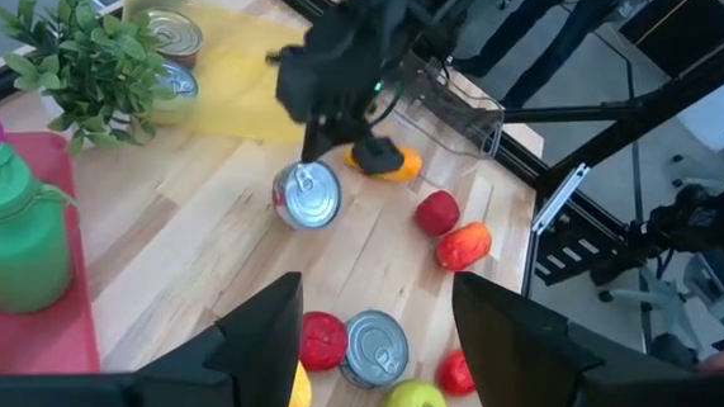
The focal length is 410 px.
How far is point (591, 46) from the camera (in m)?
4.082
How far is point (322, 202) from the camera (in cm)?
49.6
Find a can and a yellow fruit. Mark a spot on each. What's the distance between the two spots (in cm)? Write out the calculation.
Can: at (375, 360), depth: about 47.5 cm
Yellow fruit: at (306, 397), depth: about 40.8 cm
Gap in the image plane: about 7.6 cm
Depth gap = 47.5 - 40.8 = 6.7 cm
Distance = sqrt(gap in the image plane^2 + depth gap^2) = sqrt(7.6^2 + 6.7^2) = 10.1 cm
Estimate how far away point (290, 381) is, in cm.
9.0
